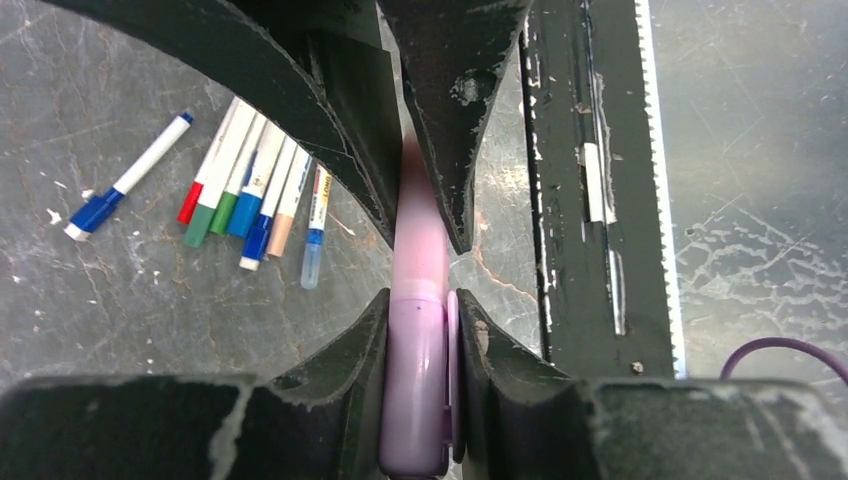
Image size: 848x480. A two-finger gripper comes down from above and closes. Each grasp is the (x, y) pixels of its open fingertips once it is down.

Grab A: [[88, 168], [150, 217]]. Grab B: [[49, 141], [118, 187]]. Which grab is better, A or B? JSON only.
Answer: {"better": "A", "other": "finger_hits_object"}

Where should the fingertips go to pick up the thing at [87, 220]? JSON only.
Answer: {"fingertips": [[119, 163], [155, 189]]}

